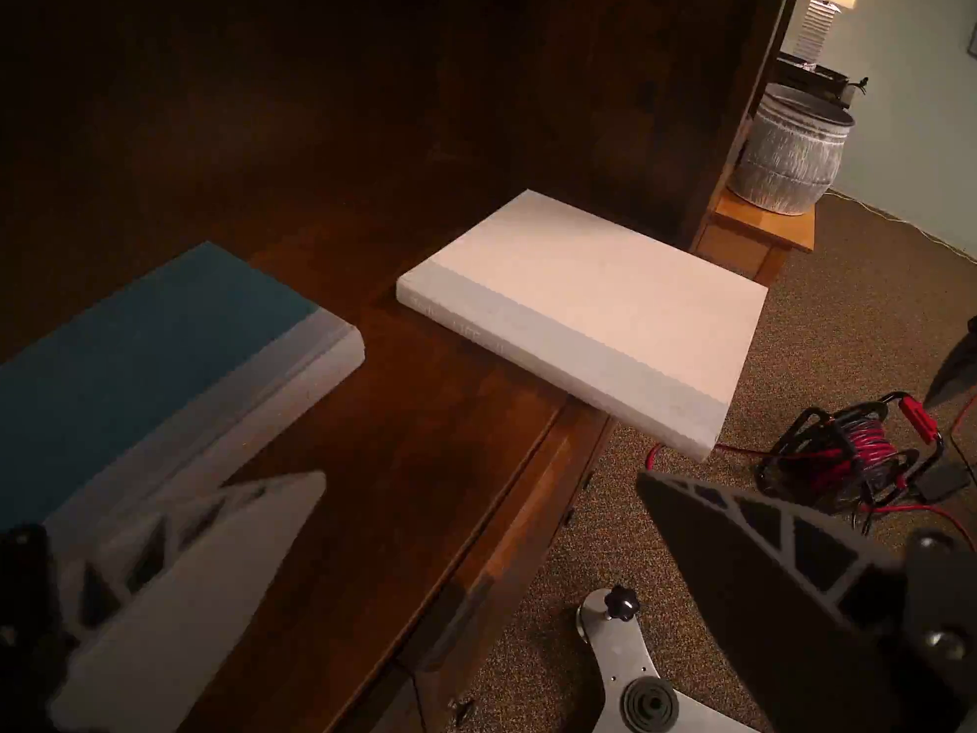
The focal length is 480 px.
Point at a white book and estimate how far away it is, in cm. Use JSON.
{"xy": [626, 320], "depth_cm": 34.0}
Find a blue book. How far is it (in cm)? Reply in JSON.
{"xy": [170, 382], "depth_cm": 25.4}
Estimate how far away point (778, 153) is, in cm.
109.2
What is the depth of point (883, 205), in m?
2.320
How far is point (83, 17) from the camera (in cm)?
20.2
